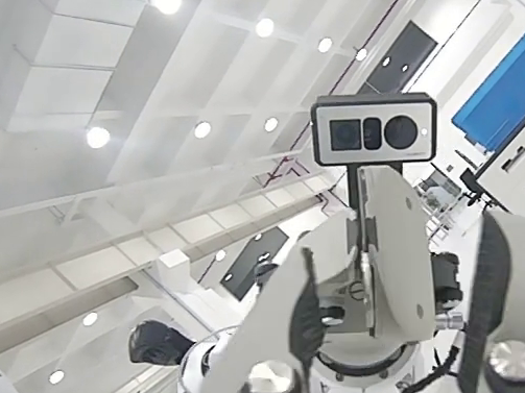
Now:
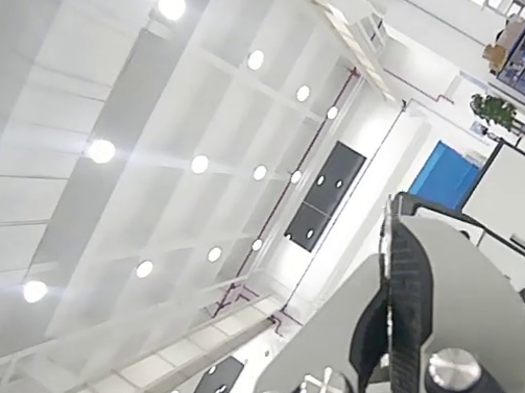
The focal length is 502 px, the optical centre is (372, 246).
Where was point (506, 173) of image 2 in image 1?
out of view
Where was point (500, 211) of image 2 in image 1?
out of view
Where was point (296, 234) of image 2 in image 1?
hidden
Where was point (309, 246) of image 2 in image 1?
hidden
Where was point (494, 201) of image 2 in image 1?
out of view
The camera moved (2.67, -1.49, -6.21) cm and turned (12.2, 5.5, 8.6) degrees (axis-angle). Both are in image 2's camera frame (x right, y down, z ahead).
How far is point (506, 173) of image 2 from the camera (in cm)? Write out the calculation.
In image 1: out of view, so can't triangulate
Depth ≈ 217.1 cm
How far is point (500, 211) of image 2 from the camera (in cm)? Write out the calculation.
In image 1: out of view, so can't triangulate
Depth ≈ 219.3 cm
